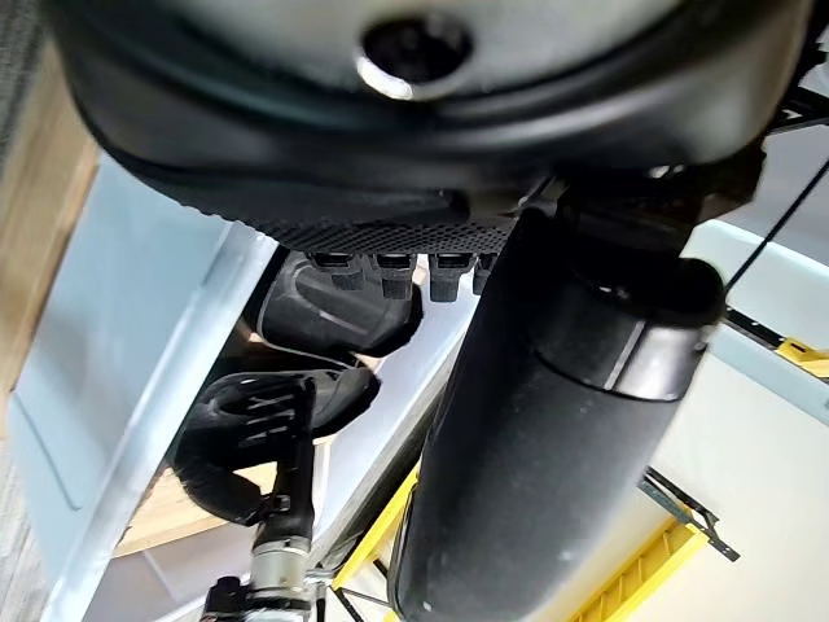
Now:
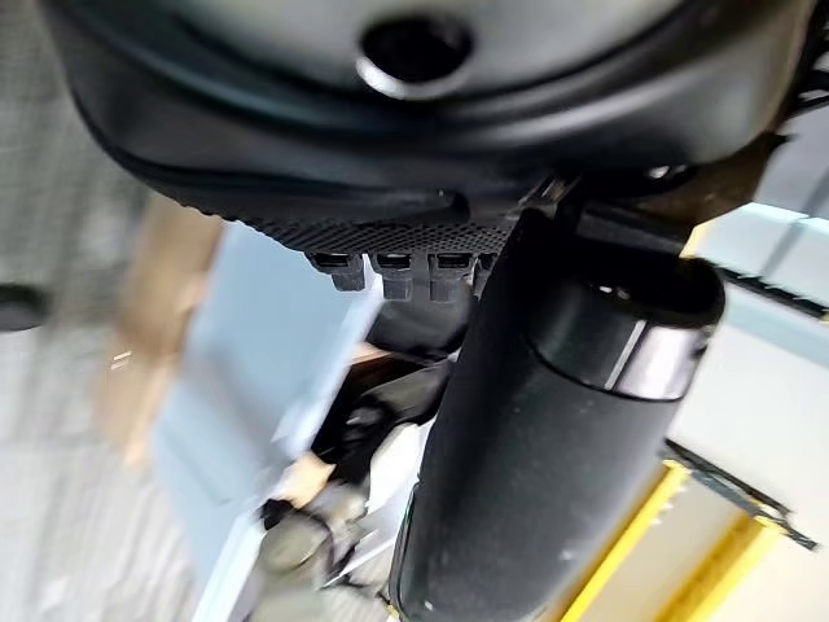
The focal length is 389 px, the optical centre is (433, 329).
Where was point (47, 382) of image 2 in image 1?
out of view
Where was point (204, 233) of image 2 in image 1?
[79, 168]
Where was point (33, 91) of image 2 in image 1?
out of view
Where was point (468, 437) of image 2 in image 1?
on the gripper
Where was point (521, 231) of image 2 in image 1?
on the gripper
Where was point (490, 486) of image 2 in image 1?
on the gripper
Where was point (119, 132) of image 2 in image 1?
on the gripper
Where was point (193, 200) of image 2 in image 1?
on the gripper
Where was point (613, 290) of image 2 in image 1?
on the gripper
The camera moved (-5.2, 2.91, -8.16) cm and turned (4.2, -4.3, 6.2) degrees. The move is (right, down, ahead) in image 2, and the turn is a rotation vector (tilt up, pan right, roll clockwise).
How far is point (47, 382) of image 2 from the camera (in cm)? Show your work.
Match in image 1: out of view, so can't triangulate
Depth by eye ≈ 57.4 cm
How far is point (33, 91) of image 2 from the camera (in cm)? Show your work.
Match in image 1: out of view, so can't triangulate
Depth by eye ≈ 42.7 cm
